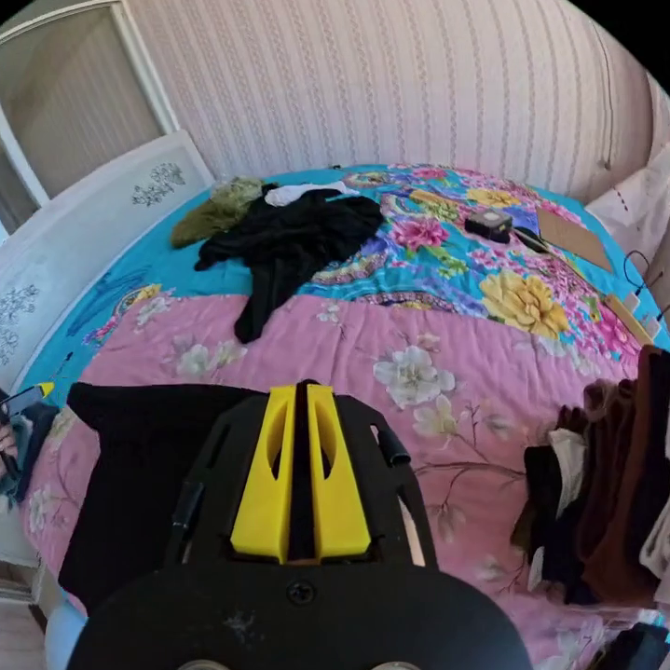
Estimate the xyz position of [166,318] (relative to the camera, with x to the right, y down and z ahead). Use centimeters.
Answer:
(-43.2, -6.0, 59.1)

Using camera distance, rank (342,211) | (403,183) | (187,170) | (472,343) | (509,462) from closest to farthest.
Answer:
1. (509,462)
2. (472,343)
3. (342,211)
4. (403,183)
5. (187,170)

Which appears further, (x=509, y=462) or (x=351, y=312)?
(x=351, y=312)

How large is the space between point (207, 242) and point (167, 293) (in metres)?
0.209

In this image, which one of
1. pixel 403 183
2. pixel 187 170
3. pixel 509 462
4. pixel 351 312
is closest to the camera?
pixel 509 462

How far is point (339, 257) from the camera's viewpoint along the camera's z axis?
63.0cm

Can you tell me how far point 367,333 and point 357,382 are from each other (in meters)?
0.106

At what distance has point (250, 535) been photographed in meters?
0.049

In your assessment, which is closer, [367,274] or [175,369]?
[175,369]

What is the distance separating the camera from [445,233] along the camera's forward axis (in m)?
0.670

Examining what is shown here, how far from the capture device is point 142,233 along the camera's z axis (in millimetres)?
1071

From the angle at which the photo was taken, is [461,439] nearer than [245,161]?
Yes

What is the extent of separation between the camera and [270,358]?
1.470 ft

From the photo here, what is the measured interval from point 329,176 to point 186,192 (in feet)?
2.761

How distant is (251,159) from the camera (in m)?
1.358

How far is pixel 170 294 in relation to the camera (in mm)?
675

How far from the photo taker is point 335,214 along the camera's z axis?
0.623 meters

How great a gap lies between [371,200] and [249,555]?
0.861m

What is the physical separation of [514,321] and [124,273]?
4.346 ft

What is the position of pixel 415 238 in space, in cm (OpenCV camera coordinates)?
(21.4, -26.1, 67.1)

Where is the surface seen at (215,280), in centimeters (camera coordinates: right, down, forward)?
(-32.2, -15.9, 67.0)

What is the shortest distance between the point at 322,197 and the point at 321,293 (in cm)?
55.1

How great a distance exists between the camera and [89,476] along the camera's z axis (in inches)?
12.17
